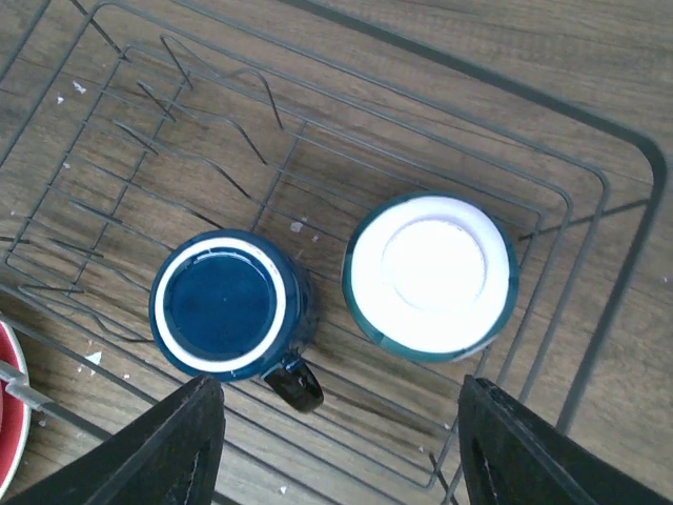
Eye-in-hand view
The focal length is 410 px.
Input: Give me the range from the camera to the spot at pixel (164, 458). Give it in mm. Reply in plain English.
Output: About 66 mm from the camera.
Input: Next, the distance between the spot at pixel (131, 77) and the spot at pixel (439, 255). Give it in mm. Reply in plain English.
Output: That's roughly 308 mm.
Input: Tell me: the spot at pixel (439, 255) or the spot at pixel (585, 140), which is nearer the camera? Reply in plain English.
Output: The spot at pixel (439, 255), I think.
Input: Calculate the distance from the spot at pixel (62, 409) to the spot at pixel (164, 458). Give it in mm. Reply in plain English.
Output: Somewhere around 189 mm.
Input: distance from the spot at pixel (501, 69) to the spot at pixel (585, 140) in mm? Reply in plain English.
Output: About 88 mm apart.
